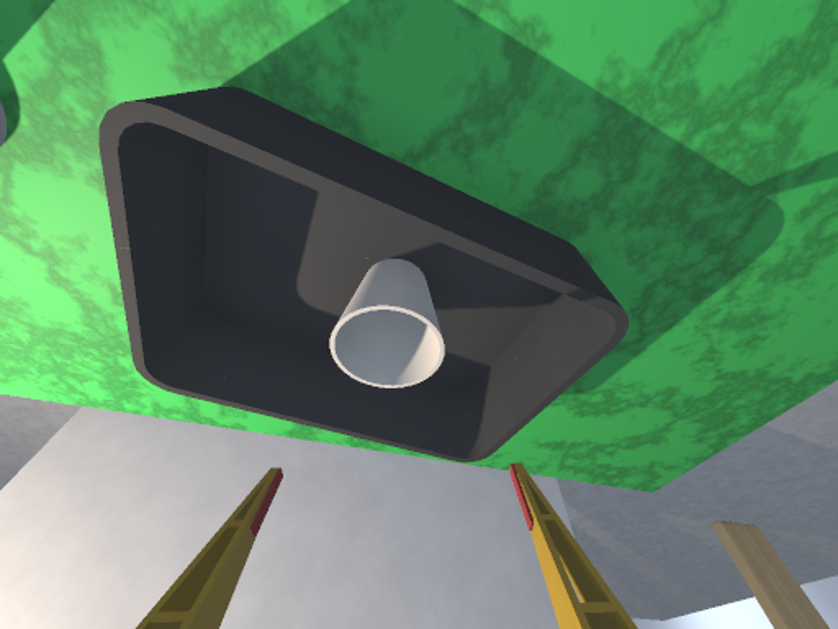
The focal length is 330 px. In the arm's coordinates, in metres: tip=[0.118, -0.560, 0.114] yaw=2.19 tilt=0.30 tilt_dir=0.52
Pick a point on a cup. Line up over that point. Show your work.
Cup: at (388, 333)
Where the gripper would land: (409, 279)
Error right in the image ≈ -0.018 m
Error up in the image ≈ -0.037 m
Image right, in the arm's axes = (cos(yaw), sin(yaw)) = (cos(2.19), sin(2.19)) = (-0.580, 0.814)
Image up, in the arm's axes = (-sin(yaw), cos(yaw)) = (-0.814, -0.580)
Move = error right * image right + error up * image up = -0.018 * (-0.580, 0.814) + (-0.037) * (-0.814, -0.580) = (0.041, 0.007) m
Target = tip + move = (0.118, -0.560) + (0.041, 0.007) = (0.159, -0.553) m
Distance to move = sqrt(0.041^2 + 0.007^2) = 0.042 m
Already lined up (within 0.02 m)? 0.042 >= 0.02, so no
